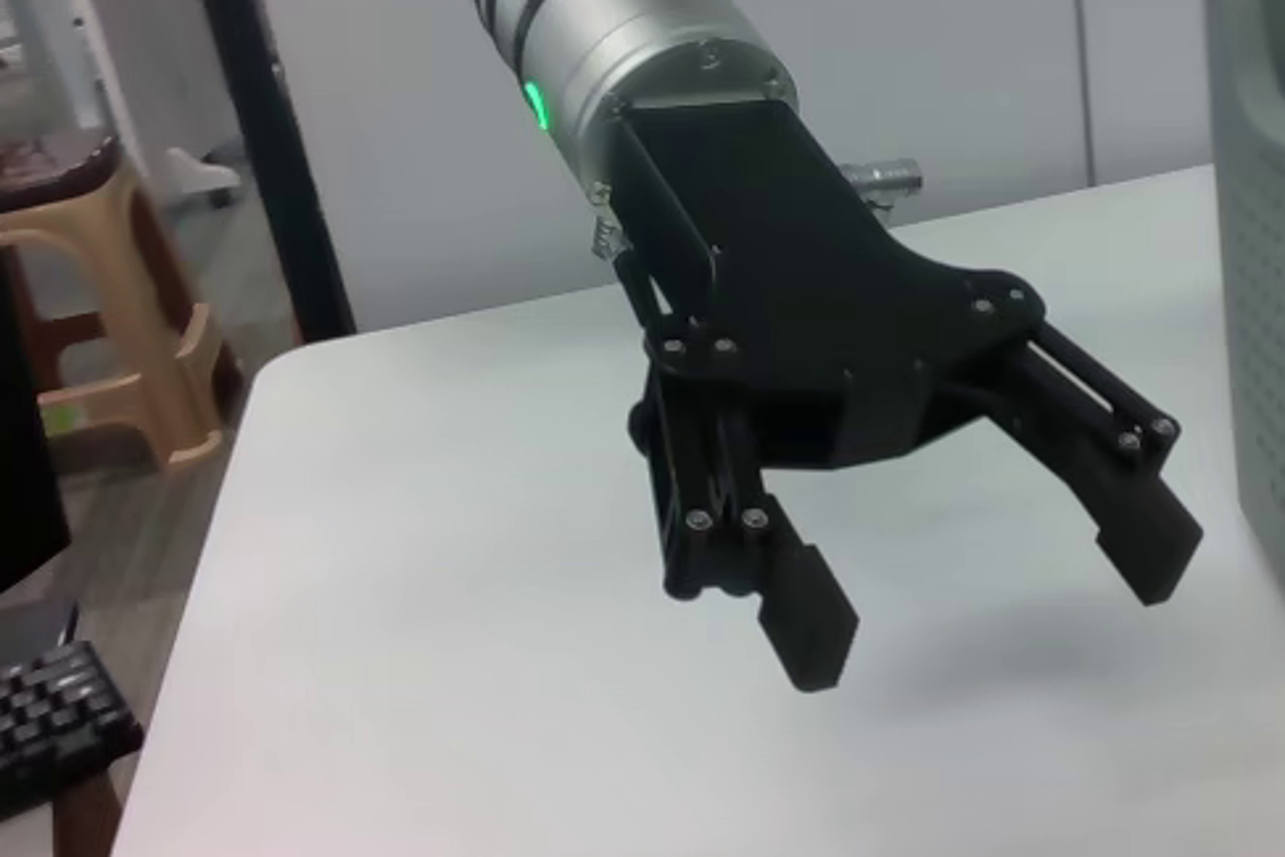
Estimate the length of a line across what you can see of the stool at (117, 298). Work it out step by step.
Physical span ≈ 46.9 cm
Edges: (76, 133), (157, 459)
Span in pixels = √((157 − 76)² + (459 − 133)²) = 336 px
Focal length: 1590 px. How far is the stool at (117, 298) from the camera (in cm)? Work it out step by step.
Depth = focal length × physical span ÷ span in pixels = 1590 × 46.9 ÷ 336 = 221.9 cm
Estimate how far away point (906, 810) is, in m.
0.417
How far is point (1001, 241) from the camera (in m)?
0.758
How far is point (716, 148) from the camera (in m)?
0.389
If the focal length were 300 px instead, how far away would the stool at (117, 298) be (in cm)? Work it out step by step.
Depth = focal length × physical span ÷ span in pixels = 300 × 46.9 ÷ 336 = 41.9 cm
